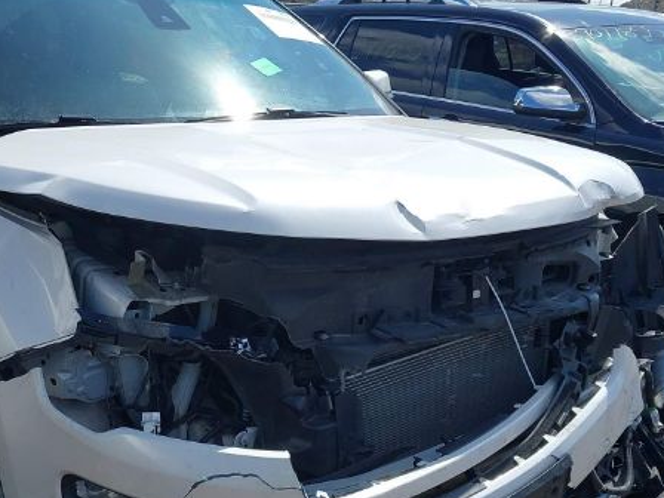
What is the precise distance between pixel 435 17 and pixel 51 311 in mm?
4857

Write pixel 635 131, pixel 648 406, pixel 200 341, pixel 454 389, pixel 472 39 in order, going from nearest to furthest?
pixel 200 341, pixel 454 389, pixel 648 406, pixel 635 131, pixel 472 39

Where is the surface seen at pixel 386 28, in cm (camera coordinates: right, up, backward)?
(36, 151, -685)

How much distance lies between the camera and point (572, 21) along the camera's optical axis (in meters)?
6.17

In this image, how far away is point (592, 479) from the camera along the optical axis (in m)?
2.87

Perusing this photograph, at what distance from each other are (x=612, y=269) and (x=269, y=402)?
60.0 inches

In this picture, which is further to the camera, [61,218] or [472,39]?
[472,39]

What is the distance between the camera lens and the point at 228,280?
7.32ft

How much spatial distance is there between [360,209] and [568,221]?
0.70m

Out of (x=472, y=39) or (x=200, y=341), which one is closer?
(x=200, y=341)

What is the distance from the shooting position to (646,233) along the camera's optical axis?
3.35 m

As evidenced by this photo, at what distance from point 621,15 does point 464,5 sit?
0.97 meters

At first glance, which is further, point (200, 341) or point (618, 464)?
point (618, 464)

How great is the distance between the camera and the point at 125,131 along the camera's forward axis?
3006 millimetres

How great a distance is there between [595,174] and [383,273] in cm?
87

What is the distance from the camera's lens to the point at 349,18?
7107 mm

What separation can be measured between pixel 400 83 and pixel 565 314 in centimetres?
399

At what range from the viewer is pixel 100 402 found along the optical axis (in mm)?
2191

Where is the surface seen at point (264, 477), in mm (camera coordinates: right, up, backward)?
(-141, -482, -2019)

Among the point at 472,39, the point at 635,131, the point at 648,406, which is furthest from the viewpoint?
the point at 472,39

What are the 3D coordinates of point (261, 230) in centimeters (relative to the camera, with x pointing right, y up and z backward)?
(-16, 4, -214)

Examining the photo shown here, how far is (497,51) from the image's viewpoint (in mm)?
6268

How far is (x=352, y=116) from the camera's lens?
379cm
